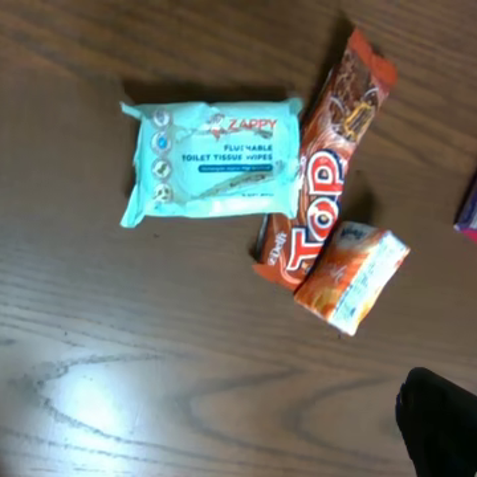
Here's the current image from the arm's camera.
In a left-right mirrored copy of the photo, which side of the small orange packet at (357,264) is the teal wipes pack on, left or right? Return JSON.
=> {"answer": "right"}
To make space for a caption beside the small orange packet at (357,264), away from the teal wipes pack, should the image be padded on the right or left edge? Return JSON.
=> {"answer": "right"}
